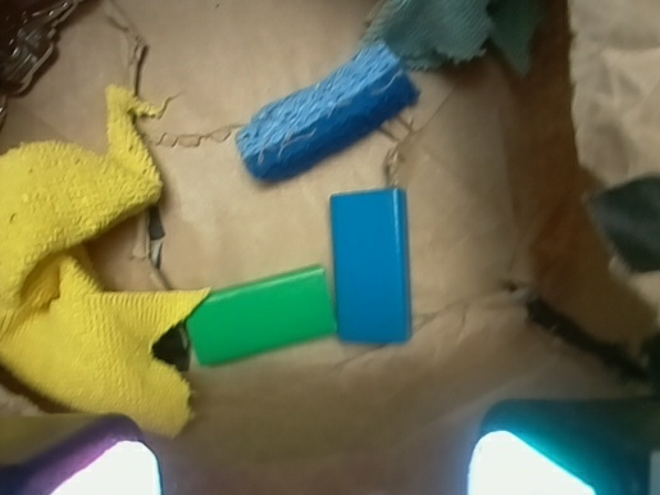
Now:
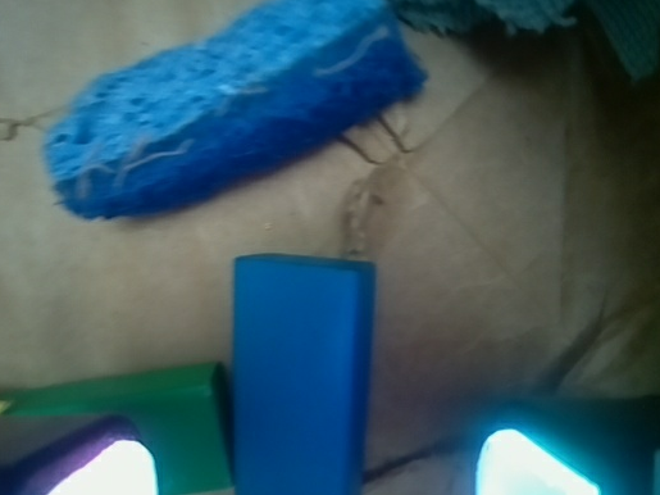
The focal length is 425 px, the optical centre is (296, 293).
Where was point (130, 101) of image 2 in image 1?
[284, 114]
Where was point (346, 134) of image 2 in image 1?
[382, 126]
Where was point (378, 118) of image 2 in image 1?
[397, 117]
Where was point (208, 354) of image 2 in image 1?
[313, 260]
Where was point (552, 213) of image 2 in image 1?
[499, 158]
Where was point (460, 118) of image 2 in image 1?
[440, 113]
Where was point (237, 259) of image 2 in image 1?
[331, 196]
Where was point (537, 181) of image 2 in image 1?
[488, 142]
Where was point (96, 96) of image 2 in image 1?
[265, 113]
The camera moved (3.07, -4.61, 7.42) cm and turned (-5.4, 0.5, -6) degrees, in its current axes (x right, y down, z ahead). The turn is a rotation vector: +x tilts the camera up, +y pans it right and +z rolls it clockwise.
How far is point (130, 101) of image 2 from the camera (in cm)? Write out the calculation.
Match in image 1: (284, 114)
Lens distortion: small
With the camera's turn undone = (284, 114) rotated by (5.4, -0.5, 6) degrees = (301, 64)
Parallax in x = 301 - 130 = 171 px
Pixels from centre = 301 - 296 = 5 px
Depth = (focal length × move right - pixels from centre × move ahead) / parallax = (425 × 3.07 - 5 × 7.42) / 171 = (1304.75 - 37.1) / 171 = 1267.65 / 171 = 7.4 cm
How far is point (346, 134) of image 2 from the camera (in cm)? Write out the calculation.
Match in image 1: (382, 126)
Lens distortion: small
With the camera's turn undone = (382, 126) rotated by (5.4, -0.5, 6) degrees = (401, 89)
Parallax in x = 401 - 346 = 55 px
Pixels from centre = 401 - 296 = 105 px
Depth = (focal length × move right - pixels from centre × move ahead) / parallax = (425 × 3.07 - 105 × 7.42) / 55 = (1304.75 - 779.1) / 55 = 525.65 / 55 = 9.6 cm
